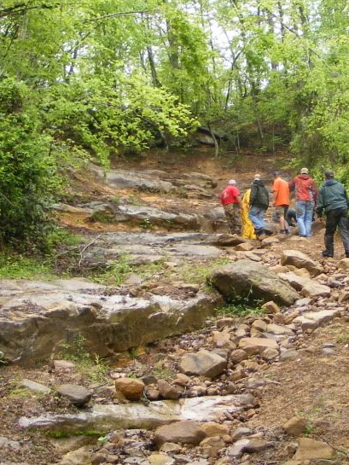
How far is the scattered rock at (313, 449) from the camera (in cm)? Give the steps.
Endpoints: (296, 448), (333, 451)
True span ≈ 32.7 cm
Apparent span = sqrt((333 - 296)^2 + (451 - 448)^2) = 37 px
Focal length ≈ 630 px
Distance = focal length * true span / apparent span = 630 * 32.7 / 37 = 556.8 cm
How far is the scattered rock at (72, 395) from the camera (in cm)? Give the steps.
Endpoints: (59, 385), (89, 402)
True span ≈ 36.9 cm
Apparent span = sqrt((89 - 59)^2 + (402 - 385)^2) = 34 px
Distance = focal length * true span / apparent span = 630 * 36.9 / 34 = 683.7 cm
